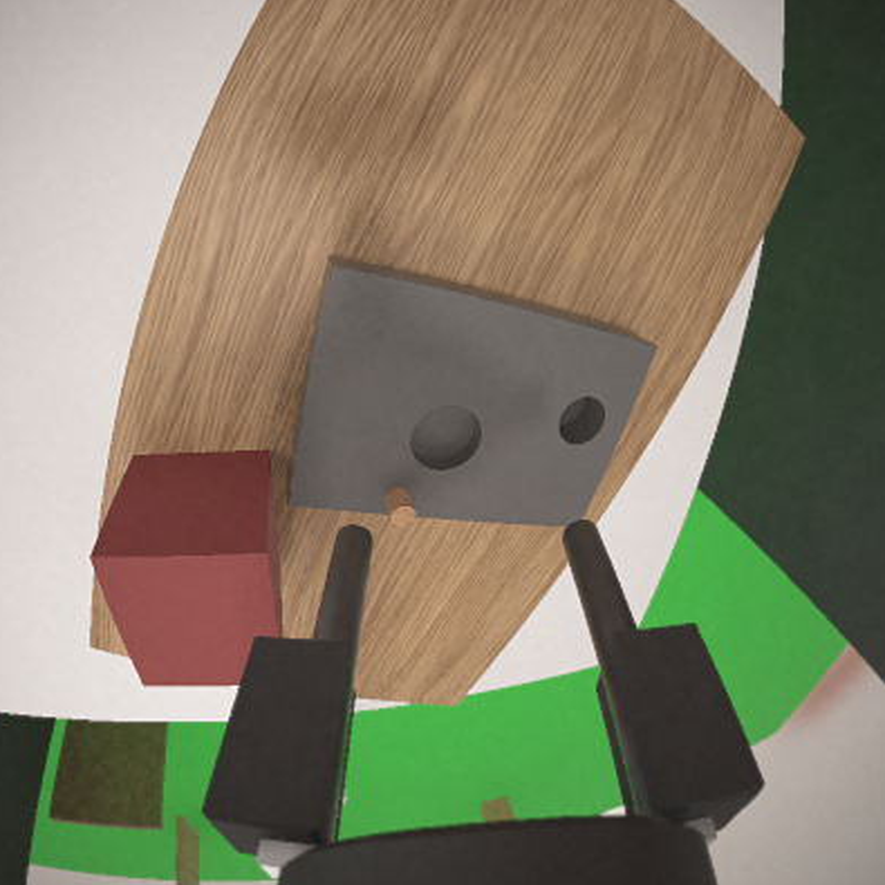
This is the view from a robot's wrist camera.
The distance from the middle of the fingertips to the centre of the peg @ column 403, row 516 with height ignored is 5 centimetres.
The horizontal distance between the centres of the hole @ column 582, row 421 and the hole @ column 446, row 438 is 7 centimetres.
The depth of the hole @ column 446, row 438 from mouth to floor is 1 centimetre.
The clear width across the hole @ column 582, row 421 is 3 centimetres.
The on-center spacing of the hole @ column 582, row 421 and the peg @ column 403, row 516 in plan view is 10 centimetres.
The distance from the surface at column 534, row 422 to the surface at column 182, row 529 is 17 centimetres.
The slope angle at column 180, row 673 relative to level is 0°.
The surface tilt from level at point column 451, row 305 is 1°.
